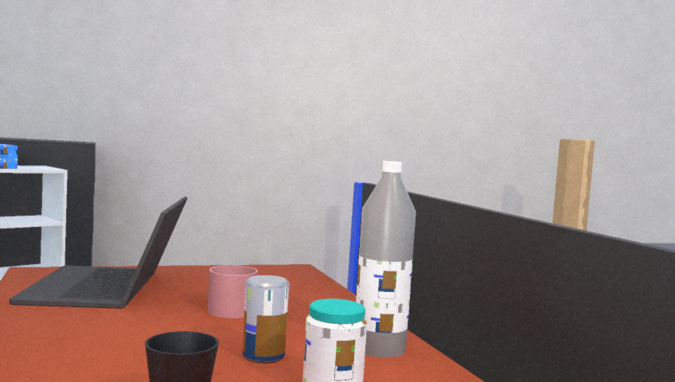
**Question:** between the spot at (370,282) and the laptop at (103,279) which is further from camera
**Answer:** the laptop at (103,279)

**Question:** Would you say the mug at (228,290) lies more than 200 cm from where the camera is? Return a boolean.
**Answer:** false

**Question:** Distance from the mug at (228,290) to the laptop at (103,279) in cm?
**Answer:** 35.1 cm

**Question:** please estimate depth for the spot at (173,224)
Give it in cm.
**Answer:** 144.7 cm

